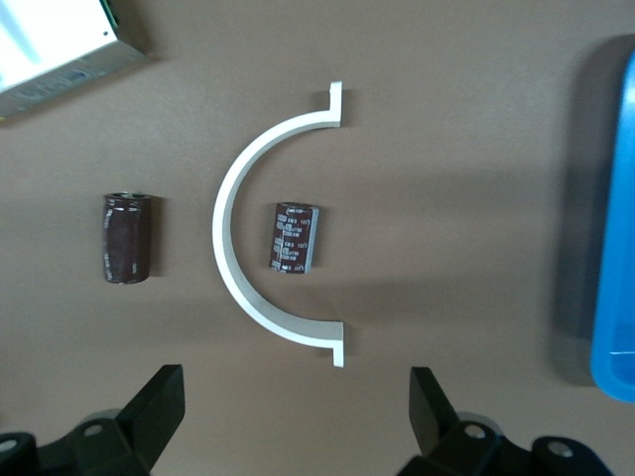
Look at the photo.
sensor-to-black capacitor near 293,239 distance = 26.1 centimeters
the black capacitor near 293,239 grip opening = 2.9 centimeters
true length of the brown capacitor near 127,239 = 6.5 centimeters
